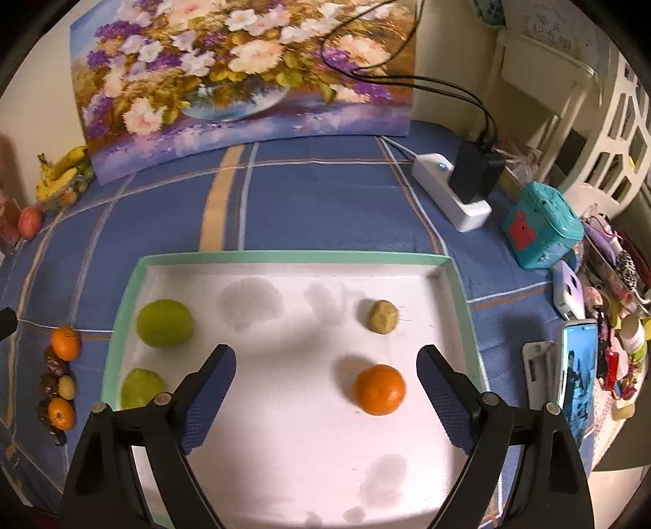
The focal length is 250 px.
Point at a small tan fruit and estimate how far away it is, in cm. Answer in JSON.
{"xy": [383, 316], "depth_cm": 17.7}
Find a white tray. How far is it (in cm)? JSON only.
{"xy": [292, 256], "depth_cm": 19.9}
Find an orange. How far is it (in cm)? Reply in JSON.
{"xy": [380, 389], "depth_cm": 14.1}
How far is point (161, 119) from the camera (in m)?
0.269
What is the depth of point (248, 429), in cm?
15.1
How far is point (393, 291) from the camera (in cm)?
21.0
